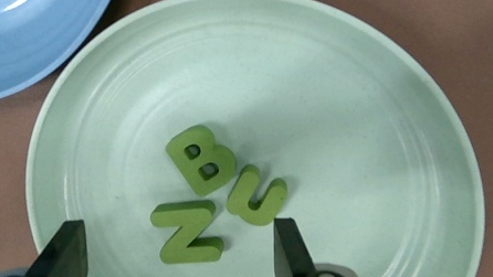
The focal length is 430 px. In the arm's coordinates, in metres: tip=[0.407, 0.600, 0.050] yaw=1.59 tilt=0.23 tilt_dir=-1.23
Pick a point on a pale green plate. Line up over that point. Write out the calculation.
Pale green plate: pixel (314, 98)
Going straight down, the gripper lands at: (201, 189)
Offset right in the image ~ 0.051 m
Offset up in the image ~ 0.043 m
Image right, in the arm's axes = (cos(yaw), sin(yaw)) = (cos(1.59), sin(1.59)) = (-0.019, 1.000)
Image up, in the arm's axes = (-sin(yaw), cos(yaw)) = (-1.000, -0.019)
Move = offset right * image right + offset up * image up = 0.051 * (-0.019, 1.000) + 0.043 * (-1.000, -0.019) = (-0.044, 0.050) m
Target = tip + move = (0.407, 0.600) + (-0.044, 0.050) = (0.363, 0.650) m
Distance to move = sqrt((-0.044)**2 + 0.050**2) = 0.067 m
Lined up before the move (within 0.02 m)? 0.067 >= 0.02, so no
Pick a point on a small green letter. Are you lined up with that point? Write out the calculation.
Small green letter: pixel (258, 213)
Going straight down, the gripper lands at: (201, 189)
Offset right in the image ~ 0.027 m
Offset up in the image ~ -0.010 m
Image right, in the arm's axes = (cos(yaw), sin(yaw)) = (cos(1.59), sin(1.59)) = (-0.019, 1.000)
Image up, in the arm's axes = (-sin(yaw), cos(yaw)) = (-1.000, -0.019)
Move = offset right * image right + offset up * image up = 0.027 * (-0.019, 1.000) + (-0.010) * (-1.000, -0.019) = (0.009, 0.027) m
Target = tip + move = (0.407, 0.600) + (0.009, 0.027) = (0.416, 0.627) m
Distance to move = sqrt(0.009**2 + 0.027**2) = 0.028 m
Lined up (within 0.02 m)? 0.028 >= 0.02, so no
